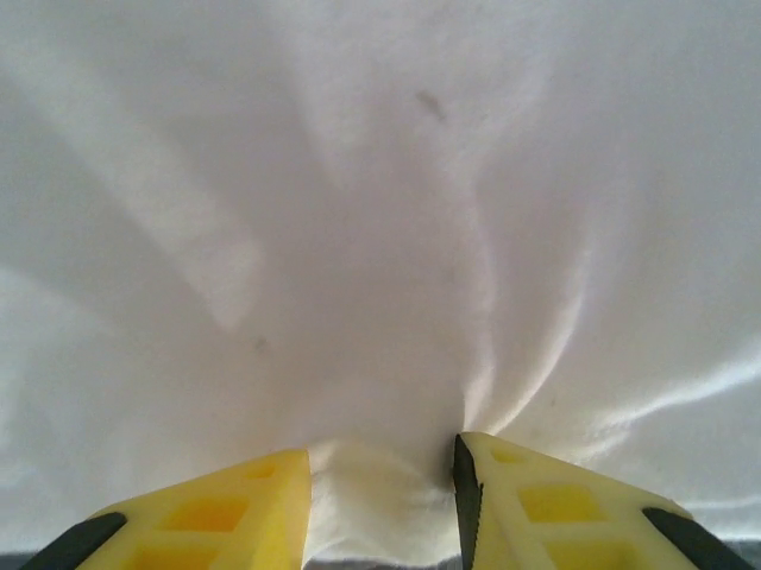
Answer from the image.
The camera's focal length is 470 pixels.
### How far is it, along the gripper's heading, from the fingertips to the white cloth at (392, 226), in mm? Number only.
22

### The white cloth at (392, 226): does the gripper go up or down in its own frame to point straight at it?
up

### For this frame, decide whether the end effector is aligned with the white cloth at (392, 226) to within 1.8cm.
nope

